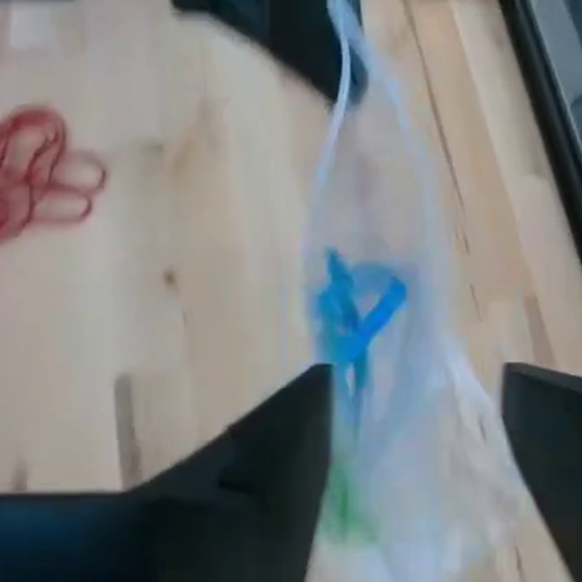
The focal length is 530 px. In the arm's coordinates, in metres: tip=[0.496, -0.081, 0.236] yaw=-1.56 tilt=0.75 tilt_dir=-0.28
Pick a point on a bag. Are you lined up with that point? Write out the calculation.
Bag: pixel (425, 490)
Spot straight below the gripper: (285, 452)
Error right in the image ≈ 0.094 m
Error up in the image ≈ -0.022 m
Image right, in the arm's axes = (cos(yaw), sin(yaw)) = (cos(-1.56), sin(-1.56)) = (0.011, -1.000)
Image up, in the arm's axes = (-sin(yaw), cos(yaw)) = (1.000, 0.011)
Move = error right × image right + error up × image up = 0.094 × (0.011, -1.000) + (-0.022) × (1.000, 0.011) = (-0.021, -0.094) m
Target = tip + move = (0.496, -0.081) + (-0.021, -0.094) = (0.475, -0.175) m
Distance to move = √((-0.021)² + (-0.094)²) = 0.096 m
Lined up (within 0.02 m)? 0.096 ≥ 0.02, so no
